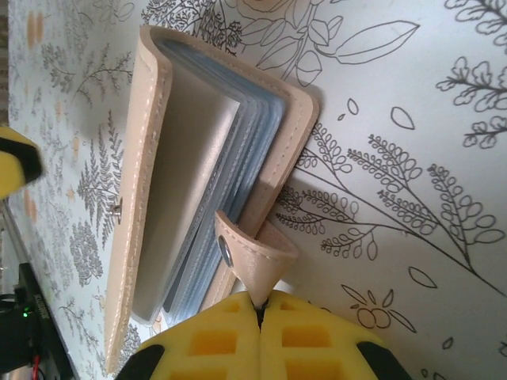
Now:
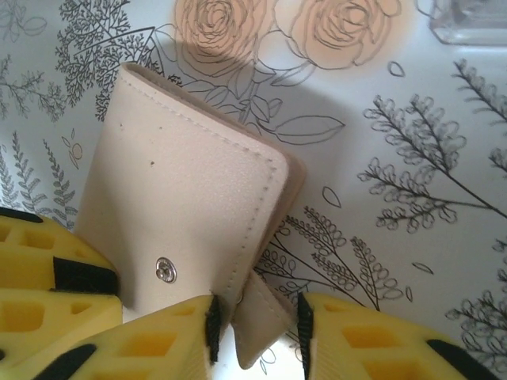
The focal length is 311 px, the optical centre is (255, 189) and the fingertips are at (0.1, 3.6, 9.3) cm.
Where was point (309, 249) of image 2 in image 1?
[375, 187]
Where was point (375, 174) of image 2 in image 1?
[462, 78]
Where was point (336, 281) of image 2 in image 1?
[409, 223]
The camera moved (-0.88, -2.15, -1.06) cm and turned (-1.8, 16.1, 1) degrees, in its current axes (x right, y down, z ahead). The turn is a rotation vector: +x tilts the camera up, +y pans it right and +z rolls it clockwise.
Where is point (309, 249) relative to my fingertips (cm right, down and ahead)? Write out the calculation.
Same point in image 1: (375, 187)
Lens distortion: small
Without the rotation = (375, 187) rotated by (1.8, -16.1, -1) degrees = (282, 176)
Disparity in y = 176 − 249 = -73 px
Pixels from centre = 176 − 189 = -13 px
Depth = (focal length × move down − pixels from centre × move ahead) / disparity = (311 × (-2.15) − (-13) × (-1.06)) / (-73) = (-668.65 − 13.78) / (-73) = -682.43 / (-73) = 9.3 cm
Right of the camera = (x − centre x) × depth / focal length = (309 − 255) × 9.3 / 311 = 1.6 cm
Down from the camera = (y − centre y) × depth / focal length = (249 − 189) × 9.3 / 311 = 1.8 cm
Offset = (right, down, depth) − fingertips = (1.6, 1.8, 9.3) − (0.1, 3.6, 9.3) = (1.5, -1.8, 0.0) cm
Would closing now pinch that exact spot? maybe
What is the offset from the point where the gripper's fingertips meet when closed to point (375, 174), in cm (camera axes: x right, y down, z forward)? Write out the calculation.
Same point in image 1: (462, 78)
Lens distortion: small
Without the rotation = (462, 78) rotated by (1.8, -16.1, -1) degrees = (353, 79)
Disparity in y = 79 − 174 = -95 px
Pixels from centre = 79 − 189 = -110 px
Depth = (focal length × move down − pixels from centre × move ahead) / disparity = (311 × (-2.15) − (-110) × (-1.06)) / (-95) = (-668.65 − 116.6) / (-95) = -785.25 / (-95) = 8.3 cm
Right of the camera = (x − centre x) × depth / focal length = (375 − 255) × 8.3 / 311 = 3.2 cm
Down from the camera = (y − centre y) × depth / focal length = (174 − 189) × 8.3 / 311 = -0.4 cm
Offset = (right, down, depth) − fingertips = (3.2, -0.4, 8.3) − (0.1, 3.6, 9.3) = (3.1, -4.0, -1.0) cm
Would closing now pinch that exact spot? no
